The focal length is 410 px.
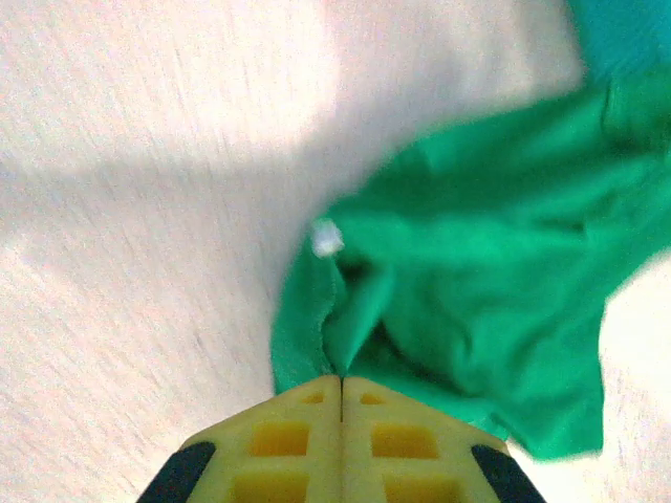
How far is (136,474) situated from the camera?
0.277 m

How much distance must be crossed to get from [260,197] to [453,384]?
0.720 feet

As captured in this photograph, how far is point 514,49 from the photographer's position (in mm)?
468

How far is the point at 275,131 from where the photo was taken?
0.367 meters

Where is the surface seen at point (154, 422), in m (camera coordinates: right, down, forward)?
(-0.128, 0.122, 0.287)

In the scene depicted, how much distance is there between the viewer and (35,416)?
27.1 centimetres

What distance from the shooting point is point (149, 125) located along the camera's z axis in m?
0.340

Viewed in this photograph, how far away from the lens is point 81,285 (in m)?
0.298

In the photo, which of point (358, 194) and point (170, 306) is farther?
point (358, 194)

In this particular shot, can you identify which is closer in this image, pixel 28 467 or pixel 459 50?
pixel 28 467

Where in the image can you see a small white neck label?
(327, 239)

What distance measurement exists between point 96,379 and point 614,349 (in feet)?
1.504

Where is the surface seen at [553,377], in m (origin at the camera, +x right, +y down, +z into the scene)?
(0.186, 0.108, 0.345)

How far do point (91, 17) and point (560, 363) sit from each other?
1.659ft

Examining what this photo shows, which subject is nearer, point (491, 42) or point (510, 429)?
point (510, 429)

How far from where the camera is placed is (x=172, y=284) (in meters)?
0.314

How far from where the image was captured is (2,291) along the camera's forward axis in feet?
0.933

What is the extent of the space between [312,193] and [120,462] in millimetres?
249
